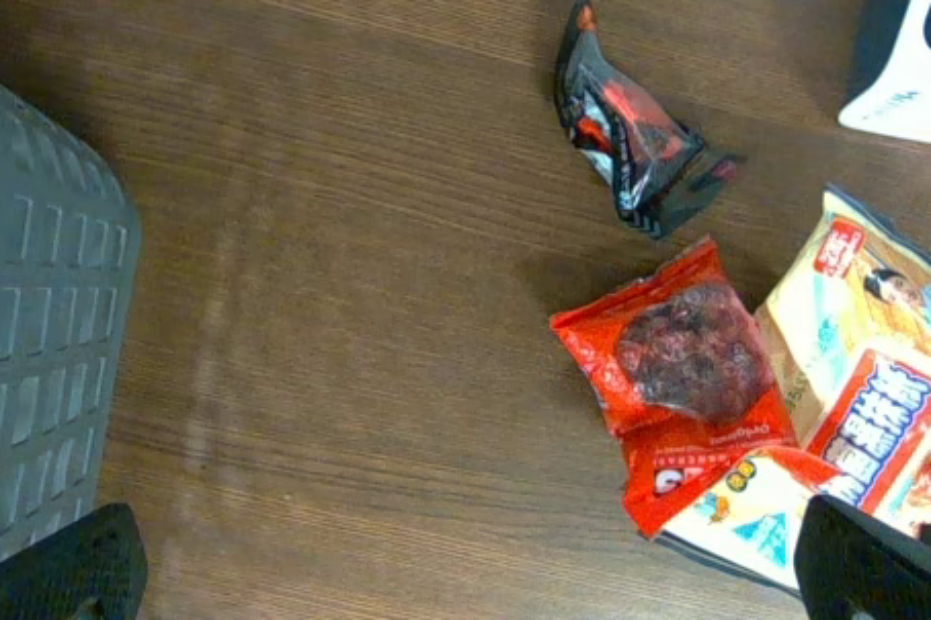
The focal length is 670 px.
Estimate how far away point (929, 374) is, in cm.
32.6
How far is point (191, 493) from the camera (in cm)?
38.7
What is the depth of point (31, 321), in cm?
26.2
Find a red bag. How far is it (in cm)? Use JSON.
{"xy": [663, 341], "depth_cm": 34.7}
